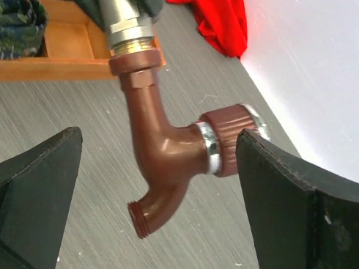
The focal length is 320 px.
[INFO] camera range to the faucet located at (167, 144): 15.3cm
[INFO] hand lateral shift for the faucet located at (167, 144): 0.5cm right
